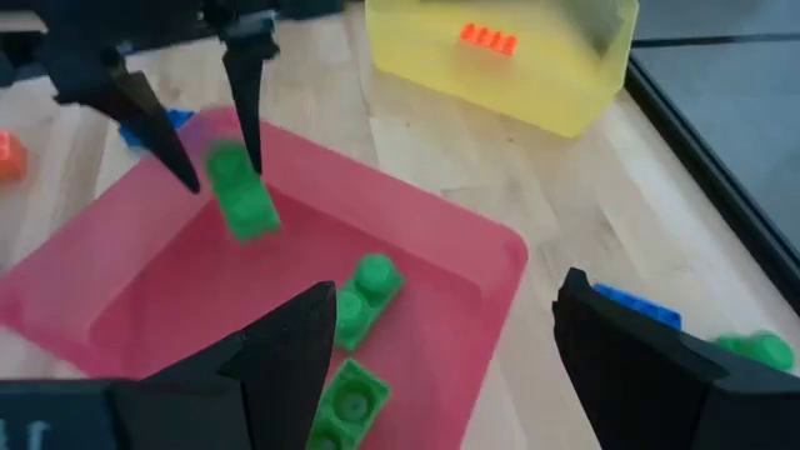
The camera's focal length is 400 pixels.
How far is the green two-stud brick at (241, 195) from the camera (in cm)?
27.8
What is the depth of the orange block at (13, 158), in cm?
33.6
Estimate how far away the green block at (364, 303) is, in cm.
26.4
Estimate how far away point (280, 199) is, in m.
0.336
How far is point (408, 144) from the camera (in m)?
0.383
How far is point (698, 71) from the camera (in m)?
2.050
